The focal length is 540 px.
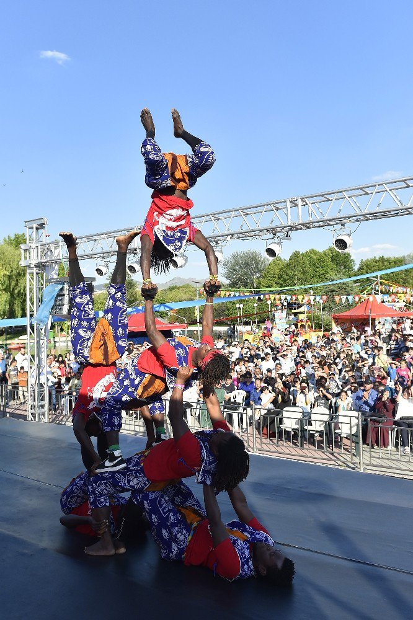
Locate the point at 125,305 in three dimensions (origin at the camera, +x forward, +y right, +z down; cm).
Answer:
(441, -66, -3)

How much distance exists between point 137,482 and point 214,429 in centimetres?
54

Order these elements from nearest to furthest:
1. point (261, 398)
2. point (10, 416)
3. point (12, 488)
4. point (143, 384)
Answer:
1. point (143, 384)
2. point (12, 488)
3. point (261, 398)
4. point (10, 416)

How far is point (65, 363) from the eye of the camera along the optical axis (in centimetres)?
1286

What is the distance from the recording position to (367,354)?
41.5ft

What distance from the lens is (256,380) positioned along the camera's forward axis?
856 centimetres

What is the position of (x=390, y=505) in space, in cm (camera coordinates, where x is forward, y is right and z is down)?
(399, 136, 144)

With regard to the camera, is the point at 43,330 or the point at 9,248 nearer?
the point at 43,330

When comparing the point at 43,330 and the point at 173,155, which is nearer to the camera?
the point at 173,155

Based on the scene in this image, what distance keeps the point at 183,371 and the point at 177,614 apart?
3.98ft

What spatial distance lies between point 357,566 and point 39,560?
1776mm

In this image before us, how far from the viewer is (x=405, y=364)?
9.18 meters

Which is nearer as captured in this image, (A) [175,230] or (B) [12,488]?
(A) [175,230]

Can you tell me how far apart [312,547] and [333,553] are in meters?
0.14

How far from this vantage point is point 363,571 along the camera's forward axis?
2873mm

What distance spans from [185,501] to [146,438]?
3682 millimetres

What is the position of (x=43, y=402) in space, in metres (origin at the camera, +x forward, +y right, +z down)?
(9.53, -2.87, 1.63)

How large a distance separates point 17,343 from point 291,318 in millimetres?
12335

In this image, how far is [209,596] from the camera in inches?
104

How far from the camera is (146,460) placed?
3.11 metres

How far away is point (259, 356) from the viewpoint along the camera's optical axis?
13.4m

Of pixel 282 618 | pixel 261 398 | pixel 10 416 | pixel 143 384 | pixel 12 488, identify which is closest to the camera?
pixel 282 618

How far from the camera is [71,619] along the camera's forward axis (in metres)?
2.43
